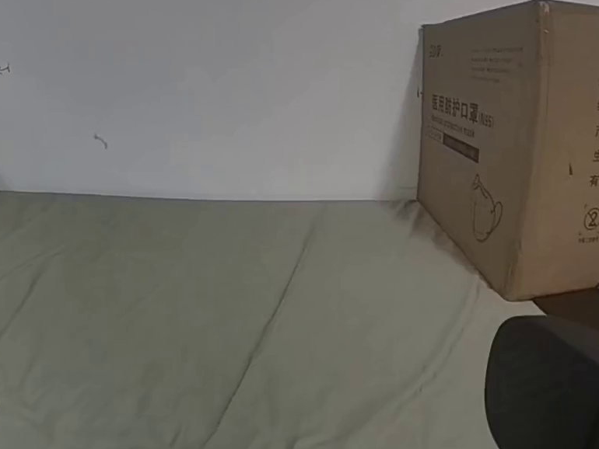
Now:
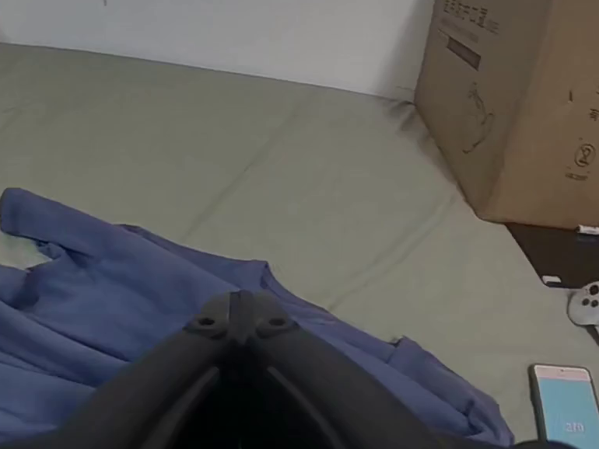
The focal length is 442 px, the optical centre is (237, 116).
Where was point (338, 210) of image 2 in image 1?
[377, 324]
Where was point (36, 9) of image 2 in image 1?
[36, 156]
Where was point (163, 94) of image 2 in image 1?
[179, 233]
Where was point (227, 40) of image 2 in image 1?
[230, 170]
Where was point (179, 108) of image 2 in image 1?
[198, 246]
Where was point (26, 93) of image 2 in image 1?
[43, 246]
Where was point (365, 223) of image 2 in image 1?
[404, 331]
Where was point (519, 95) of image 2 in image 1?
[523, 181]
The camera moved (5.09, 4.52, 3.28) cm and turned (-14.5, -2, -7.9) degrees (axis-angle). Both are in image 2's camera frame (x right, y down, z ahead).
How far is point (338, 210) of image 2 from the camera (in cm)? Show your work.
Match in image 1: (377, 324)
Lens distortion: too large to triangulate
Depth by eye ≈ 61.3 cm
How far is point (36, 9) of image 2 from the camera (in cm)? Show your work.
Match in image 1: (36, 156)
Lens distortion: too large to triangulate
Depth by eye ≈ 125.6 cm
